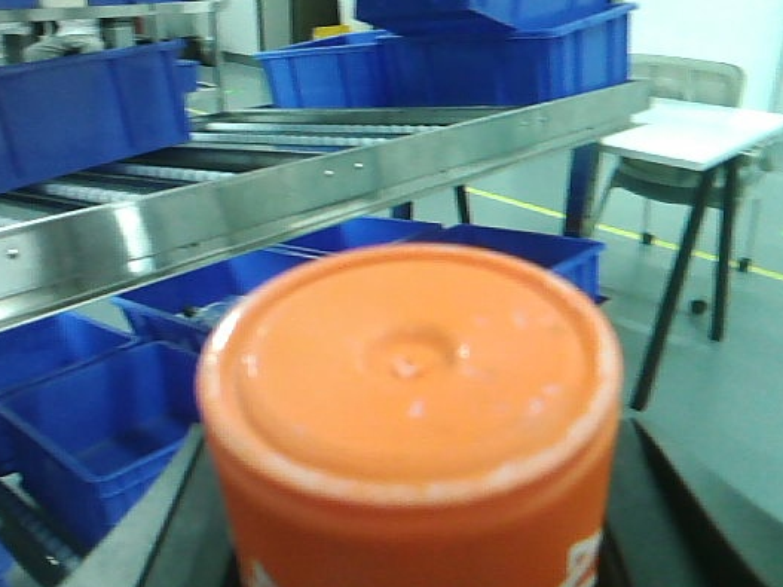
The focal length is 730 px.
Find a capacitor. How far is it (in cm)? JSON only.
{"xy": [410, 413], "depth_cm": 7.4}
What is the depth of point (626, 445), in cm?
10.1
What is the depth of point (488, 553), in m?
0.071
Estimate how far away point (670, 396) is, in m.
2.552
